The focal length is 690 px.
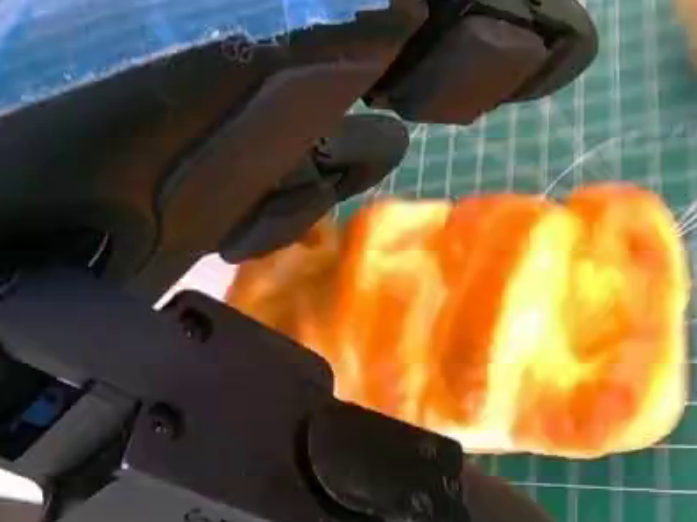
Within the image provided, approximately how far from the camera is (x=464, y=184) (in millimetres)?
209

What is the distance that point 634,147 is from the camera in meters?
0.185

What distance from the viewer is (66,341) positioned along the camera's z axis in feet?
0.215

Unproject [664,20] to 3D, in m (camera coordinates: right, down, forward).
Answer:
(0.088, -0.067, 0.196)

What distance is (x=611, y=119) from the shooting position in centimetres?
19.2

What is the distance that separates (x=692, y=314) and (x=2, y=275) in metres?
0.148

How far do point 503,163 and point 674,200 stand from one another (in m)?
0.050

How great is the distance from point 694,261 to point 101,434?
14.5cm

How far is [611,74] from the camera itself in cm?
19.8

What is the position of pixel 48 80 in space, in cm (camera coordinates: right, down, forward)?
(-2.4, -1.4, 5.6)

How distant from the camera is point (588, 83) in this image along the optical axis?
0.201 metres

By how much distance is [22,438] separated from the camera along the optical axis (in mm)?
70

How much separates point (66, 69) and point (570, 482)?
14.3 centimetres

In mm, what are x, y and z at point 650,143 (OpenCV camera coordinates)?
(80, -31, 183)

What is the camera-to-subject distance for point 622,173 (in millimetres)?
184

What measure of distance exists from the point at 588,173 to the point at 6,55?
6.39 inches

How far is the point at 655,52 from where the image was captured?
0.194m
